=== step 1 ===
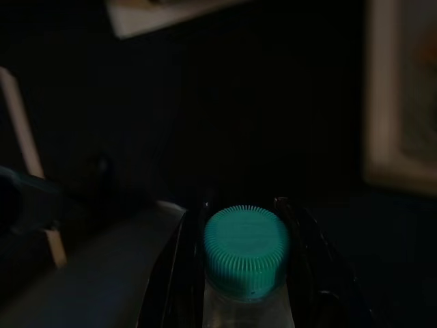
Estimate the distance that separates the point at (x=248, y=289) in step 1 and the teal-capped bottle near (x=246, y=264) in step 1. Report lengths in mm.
8
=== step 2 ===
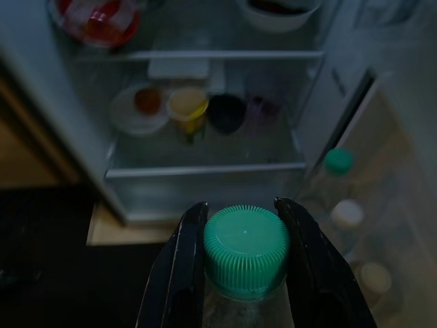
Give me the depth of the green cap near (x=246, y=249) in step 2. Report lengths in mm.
81
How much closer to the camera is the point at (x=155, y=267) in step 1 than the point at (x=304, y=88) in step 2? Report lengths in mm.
501
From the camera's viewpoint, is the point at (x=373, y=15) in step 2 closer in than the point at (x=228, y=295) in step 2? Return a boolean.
False
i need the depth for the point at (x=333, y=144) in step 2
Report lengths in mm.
494
